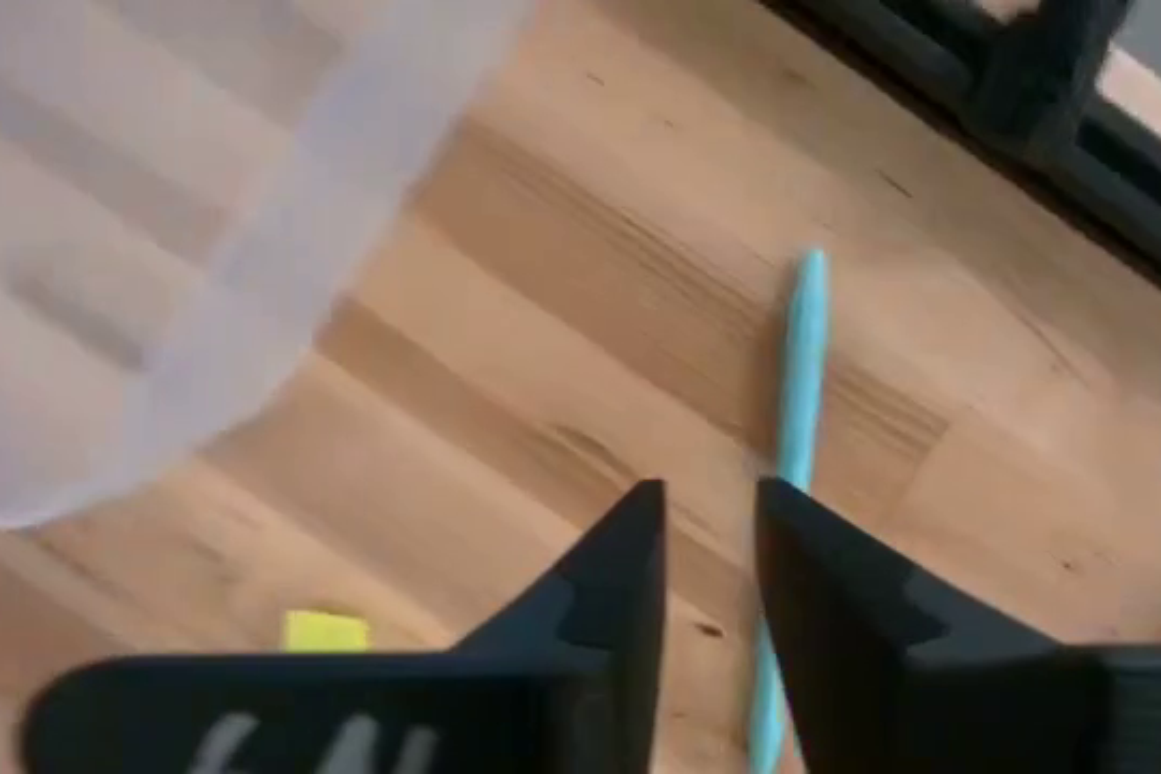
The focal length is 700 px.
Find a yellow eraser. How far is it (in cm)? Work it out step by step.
Position in the image: (321, 633)
Endpoints: (284, 632), (368, 632)
Span in pixels = 368 − 284 = 84 px
Actual span ≈ 2.3 cm
Distance = focal length × actual span ÷ span in pixels = 700 × 2.3 ÷ 84 = 19.2 cm
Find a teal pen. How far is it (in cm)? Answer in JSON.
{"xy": [807, 314], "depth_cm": 18.4}
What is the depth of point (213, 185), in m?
0.18
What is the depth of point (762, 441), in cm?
18.7
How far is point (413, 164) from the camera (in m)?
0.18
